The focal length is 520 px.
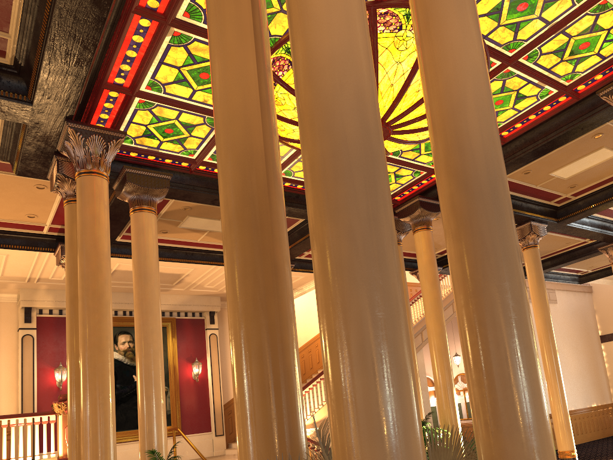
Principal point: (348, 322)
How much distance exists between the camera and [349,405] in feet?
6.10

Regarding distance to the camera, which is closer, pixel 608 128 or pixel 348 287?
pixel 348 287

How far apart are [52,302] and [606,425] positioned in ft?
69.2

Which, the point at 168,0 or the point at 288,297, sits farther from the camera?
the point at 168,0

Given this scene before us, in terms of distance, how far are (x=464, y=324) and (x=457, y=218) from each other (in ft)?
1.70

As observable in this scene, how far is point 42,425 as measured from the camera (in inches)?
511

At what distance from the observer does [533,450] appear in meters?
2.29

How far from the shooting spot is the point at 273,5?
5.07 m

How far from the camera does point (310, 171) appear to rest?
6.79ft

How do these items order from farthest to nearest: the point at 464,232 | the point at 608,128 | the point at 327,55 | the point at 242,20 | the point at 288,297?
1. the point at 608,128
2. the point at 242,20
3. the point at 288,297
4. the point at 464,232
5. the point at 327,55

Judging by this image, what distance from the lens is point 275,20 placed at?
5266 mm

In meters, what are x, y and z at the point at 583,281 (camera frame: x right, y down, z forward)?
(8.64, -1.50, 19.10)

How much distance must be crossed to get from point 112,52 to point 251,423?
4.77 metres

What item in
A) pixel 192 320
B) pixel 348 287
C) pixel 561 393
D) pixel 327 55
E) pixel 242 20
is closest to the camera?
pixel 348 287

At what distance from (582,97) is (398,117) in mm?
2930

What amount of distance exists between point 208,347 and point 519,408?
1448 centimetres

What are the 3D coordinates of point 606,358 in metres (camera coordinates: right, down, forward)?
(11.50, 1.58, 23.05)

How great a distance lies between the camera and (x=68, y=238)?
6685 mm

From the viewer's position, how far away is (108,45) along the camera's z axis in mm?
5293

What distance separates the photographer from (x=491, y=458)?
7.72 ft

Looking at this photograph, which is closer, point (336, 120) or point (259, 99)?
point (336, 120)

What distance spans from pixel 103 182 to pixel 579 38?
5848mm

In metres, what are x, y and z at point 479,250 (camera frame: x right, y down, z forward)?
(0.62, -0.34, 2.46)
